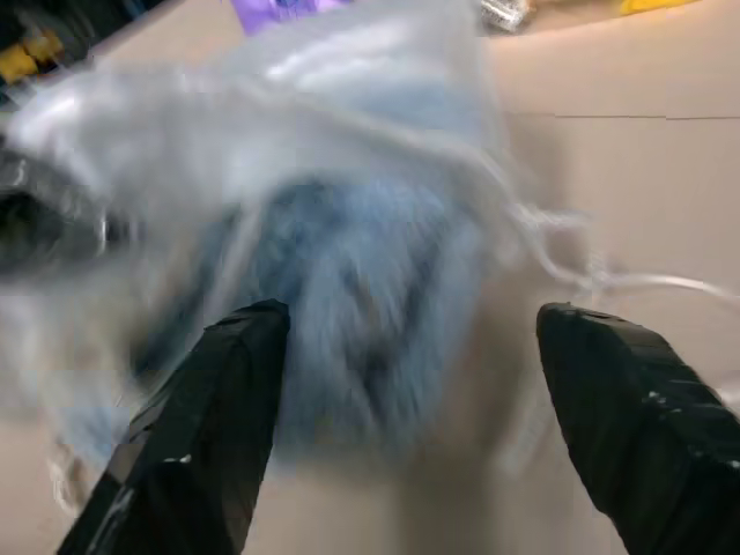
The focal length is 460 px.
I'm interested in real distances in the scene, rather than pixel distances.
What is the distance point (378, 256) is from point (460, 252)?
0.76 inches

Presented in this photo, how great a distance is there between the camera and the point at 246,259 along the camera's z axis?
0.105 metres

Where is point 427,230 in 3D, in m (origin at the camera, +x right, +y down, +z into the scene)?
(0.013, -0.010, 0.098)

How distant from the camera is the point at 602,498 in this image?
0.073 metres

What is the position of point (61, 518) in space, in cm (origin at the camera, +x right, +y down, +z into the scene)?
(-9.6, 7.6, 14.2)

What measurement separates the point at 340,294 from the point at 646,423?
5.6 centimetres

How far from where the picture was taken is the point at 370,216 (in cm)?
10.0

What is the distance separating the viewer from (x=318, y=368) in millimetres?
89

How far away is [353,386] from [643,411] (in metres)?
0.050

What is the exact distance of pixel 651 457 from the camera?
0.204 feet

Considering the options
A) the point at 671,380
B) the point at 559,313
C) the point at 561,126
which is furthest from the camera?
the point at 561,126

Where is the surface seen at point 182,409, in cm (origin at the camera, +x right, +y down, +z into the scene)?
(-2.5, 1.8, 6.1)

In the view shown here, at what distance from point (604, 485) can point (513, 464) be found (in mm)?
35

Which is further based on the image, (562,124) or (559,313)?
(562,124)

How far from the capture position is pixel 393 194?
101mm

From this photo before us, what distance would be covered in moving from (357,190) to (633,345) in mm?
63

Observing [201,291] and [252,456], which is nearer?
[252,456]

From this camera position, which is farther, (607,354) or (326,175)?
(326,175)

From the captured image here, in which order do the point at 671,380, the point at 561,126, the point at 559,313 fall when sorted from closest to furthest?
1. the point at 671,380
2. the point at 559,313
3. the point at 561,126

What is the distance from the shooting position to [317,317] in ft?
0.304

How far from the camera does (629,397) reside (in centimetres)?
6.6

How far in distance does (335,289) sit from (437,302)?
22mm

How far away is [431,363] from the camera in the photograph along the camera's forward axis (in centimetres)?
9.8
